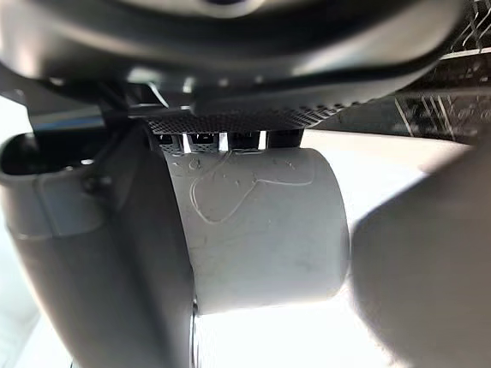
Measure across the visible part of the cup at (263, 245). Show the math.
Actual size ≈ 5.4 cm
Edges: (252, 152), (271, 305)
Size in pixels = √((271 − 252)² + (305 − 152)²) = 154 px
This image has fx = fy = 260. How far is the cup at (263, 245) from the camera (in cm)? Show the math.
Depth = focal length × actual size ÷ size in pixels = 260 × 5.4 ÷ 154 = 9.1 cm
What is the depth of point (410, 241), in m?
0.10
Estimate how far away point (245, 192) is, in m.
0.09
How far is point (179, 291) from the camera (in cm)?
6.8
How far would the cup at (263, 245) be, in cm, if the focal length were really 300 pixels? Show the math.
Depth = focal length × actual size ÷ size in pixels = 300 × 5.4 ÷ 154 = 10.5 cm
